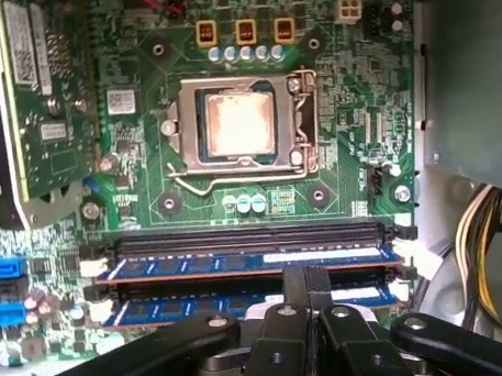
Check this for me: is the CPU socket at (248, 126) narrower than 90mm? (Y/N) Y
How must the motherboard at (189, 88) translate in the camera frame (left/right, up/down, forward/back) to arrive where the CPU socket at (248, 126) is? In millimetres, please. Right by 28mm; down by 18mm; forward by 3mm
